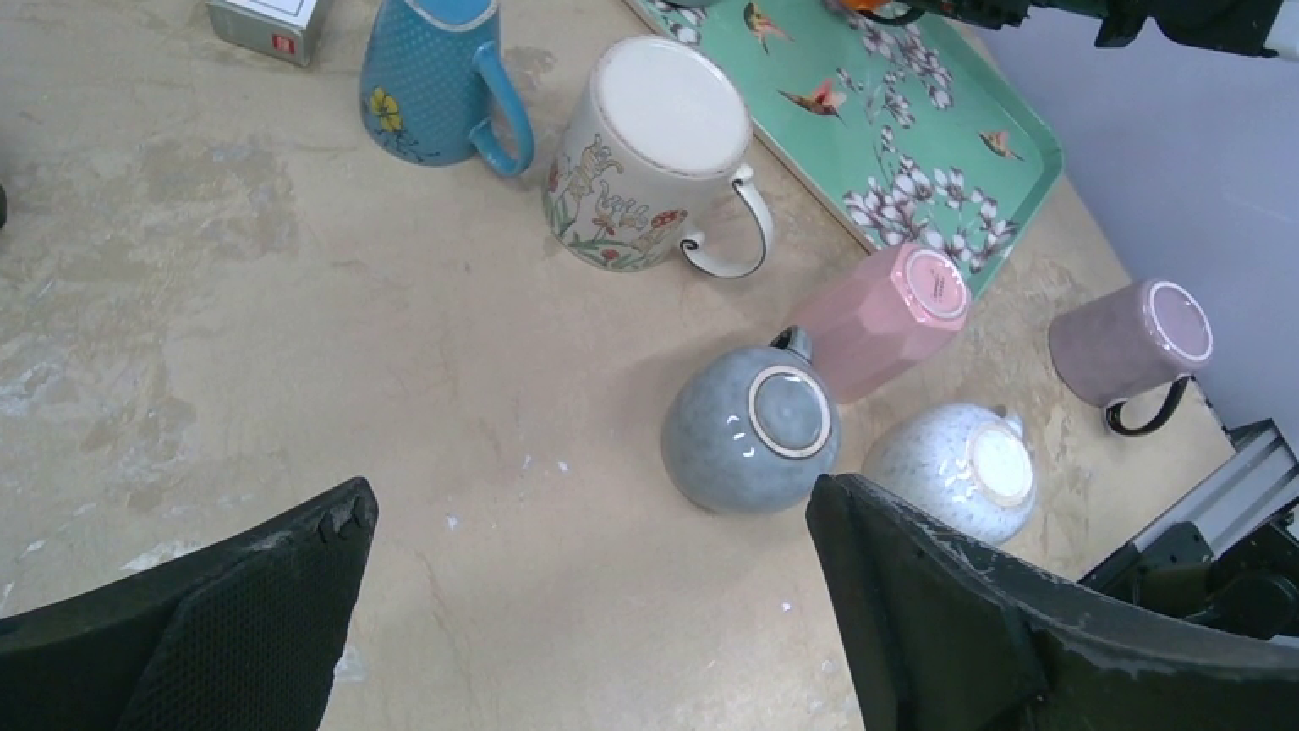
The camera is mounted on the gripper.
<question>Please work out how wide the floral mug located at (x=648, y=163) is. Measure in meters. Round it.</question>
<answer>Somewhere near 0.11 m.</answer>
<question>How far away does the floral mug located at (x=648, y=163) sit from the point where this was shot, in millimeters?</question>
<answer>Its depth is about 394 mm.</answer>
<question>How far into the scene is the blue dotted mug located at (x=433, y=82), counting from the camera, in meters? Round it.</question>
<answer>That's 0.41 m.</answer>
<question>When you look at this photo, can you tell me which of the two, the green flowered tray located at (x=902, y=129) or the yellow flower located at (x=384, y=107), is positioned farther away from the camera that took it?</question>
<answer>I think the green flowered tray.</answer>
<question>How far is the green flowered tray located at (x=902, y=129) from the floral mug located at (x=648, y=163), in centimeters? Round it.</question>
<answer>roughly 36 cm</answer>
